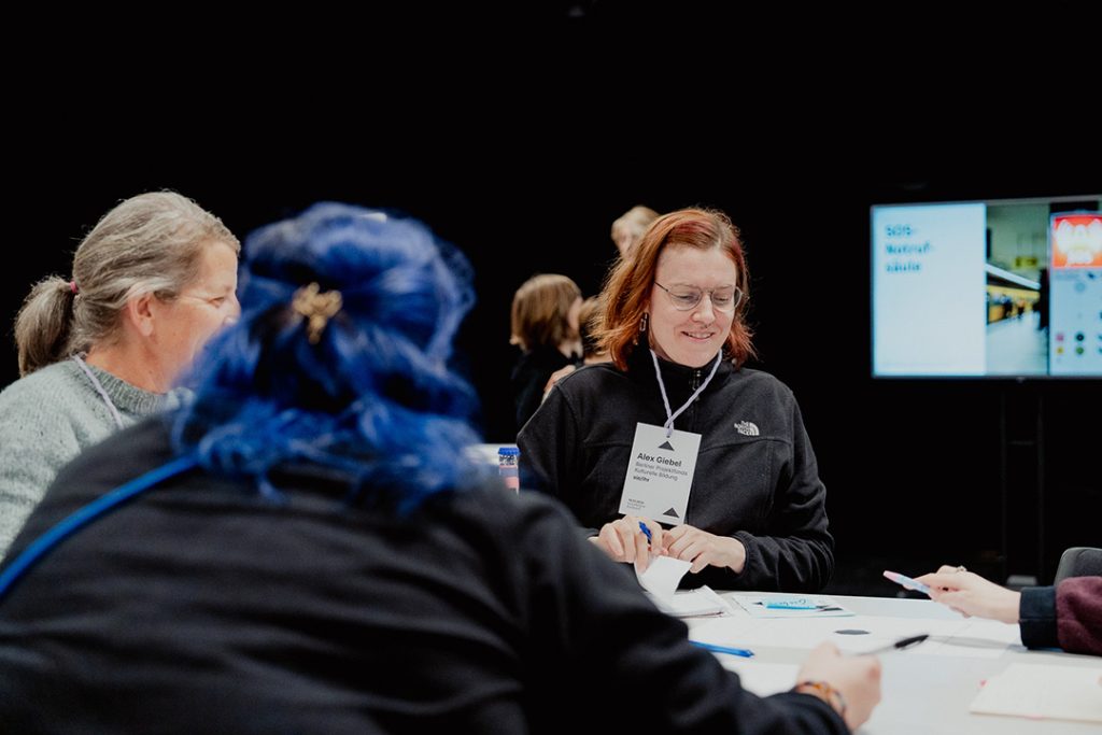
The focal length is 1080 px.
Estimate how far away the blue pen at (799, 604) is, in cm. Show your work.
Edges: (758, 604), (830, 606)
Physical size across the view ≈ 13.2 cm
Size in pixels = √((830 − 758)² + (606 − 604)²) = 72 px
Depth = focal length × physical size ÷ size in pixels = 1080 × 13.2 ÷ 72 = 198.0 cm
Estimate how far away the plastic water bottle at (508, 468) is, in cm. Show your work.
Edges: (509, 445), (510, 489)
Physical size across the view ≈ 8.9 cm
Size in pixels = √((510 − 509)² + (489 − 445)²) = 44 px
Depth = focal length × physical size ÷ size in pixels = 1080 × 8.9 ÷ 44 = 218.5 cm
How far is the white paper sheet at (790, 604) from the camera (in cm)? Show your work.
Edges: (735, 604), (845, 607)
Physical size across the view ≈ 20.3 cm
Size in pixels = √((845 − 735)² + (607 − 604)²) = 110 px
Depth = focal length × physical size ÷ size in pixels = 1080 × 20.3 ÷ 110 = 199.3 cm
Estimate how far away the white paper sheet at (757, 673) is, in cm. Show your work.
Edges: (717, 658), (798, 668)
Physical size across the view ≈ 11.8 cm
Size in pixels = √((798 − 717)² + (668 − 658)²) = 82 px
Depth = focal length × physical size ÷ size in pixels = 1080 × 11.8 ÷ 82 = 155.4 cm
